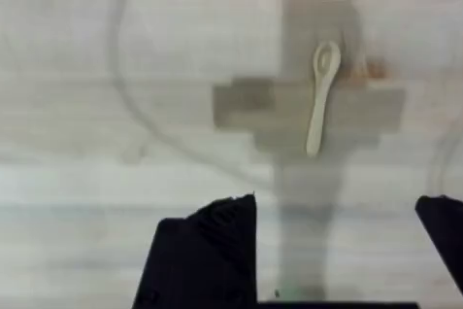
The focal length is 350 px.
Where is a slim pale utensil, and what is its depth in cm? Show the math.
Position in the image: (328, 56)
Edges: (319, 150), (328, 41)
Size in the image = sqrt((328 - 319)^2 + (150 - 41)^2) = 109 px
Real size ≈ 10.7 cm
Distance from the camera = focal length * real size / size in the image = 350 * 10.7 / 109 = 34.4 cm
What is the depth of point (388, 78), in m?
0.35
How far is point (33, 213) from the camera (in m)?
0.41
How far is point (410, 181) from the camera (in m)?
0.39
